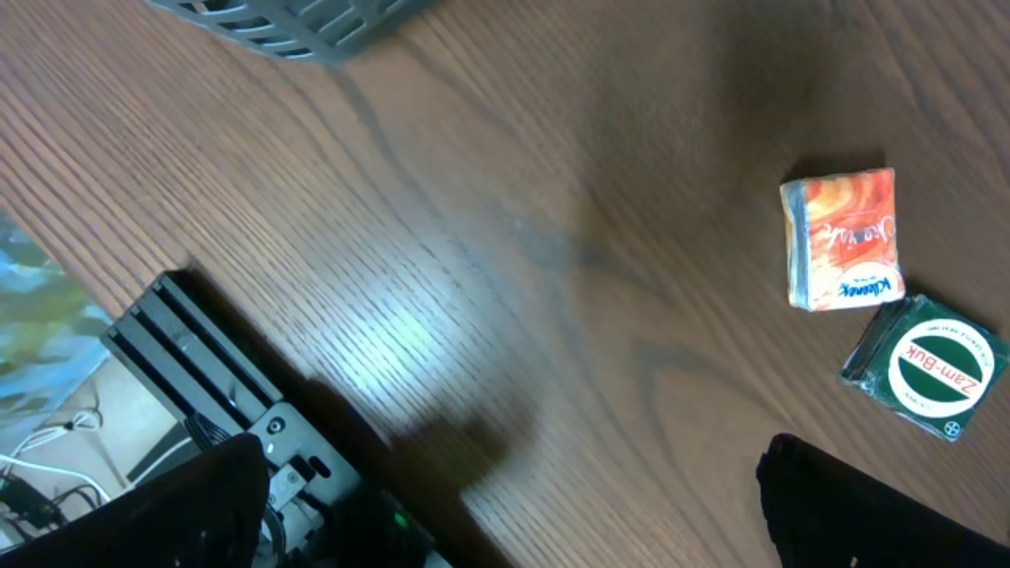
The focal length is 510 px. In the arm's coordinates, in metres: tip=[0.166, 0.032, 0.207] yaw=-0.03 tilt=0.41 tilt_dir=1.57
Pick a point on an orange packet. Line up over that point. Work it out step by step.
Orange packet: at (841, 237)
Spot straight below the gripper: (511, 322)
Offset right in the image ≈ 0.177 m
Offset up in the image ≈ 0.052 m
Image right, in the arm's axes = (cos(yaw), sin(yaw)) = (cos(-0.03), sin(-0.03)) = (1.000, -0.030)
Image up, in the arm's axes = (-sin(yaw), cos(yaw)) = (0.030, 1.000)
Move = offset right × image right + offset up × image up = 0.177 × (1.000, -0.030) + 0.052 × (0.030, 1.000) = (0.179, 0.047) m
Goal = tip + move = (0.166, 0.032) + (0.179, 0.047) = (0.345, 0.079) m
Length of the move = √(0.179² + 0.047²) = 0.185 m
Already lined up (within 0.02 m)? 0.185 ≥ 0.02, so no
